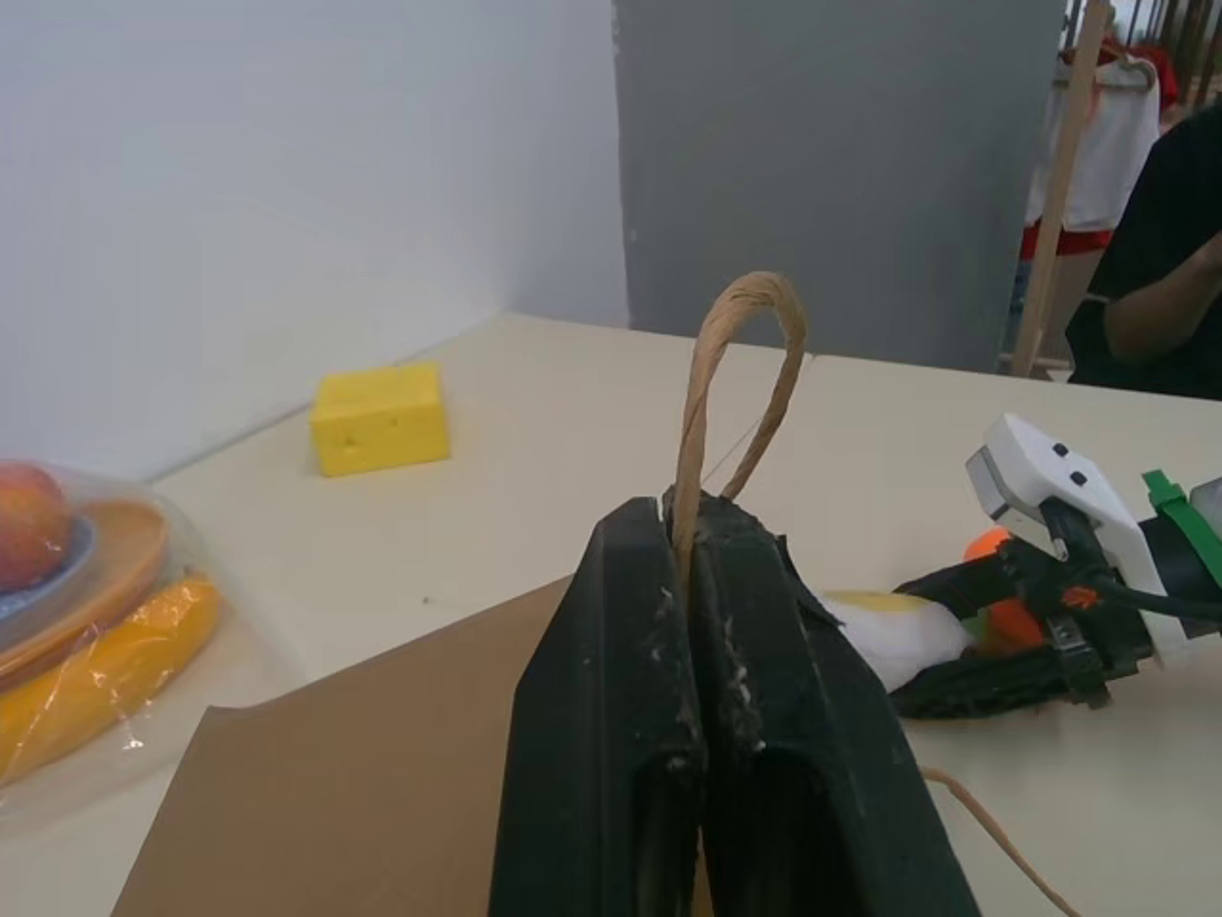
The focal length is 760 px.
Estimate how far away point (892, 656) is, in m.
0.321
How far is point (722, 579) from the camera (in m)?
0.071
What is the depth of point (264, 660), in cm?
40.7
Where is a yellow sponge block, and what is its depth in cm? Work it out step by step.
Position in the image: (379, 419)
Opposite edges: (311, 428), (443, 409)
Apparent span = sqrt((443 - 311)^2 + (428 - 409)^2) = 133 px
True span: about 10.6 cm
Depth = focal length * true span / apparent span = 760 * 10.6 / 133 = 60.6 cm
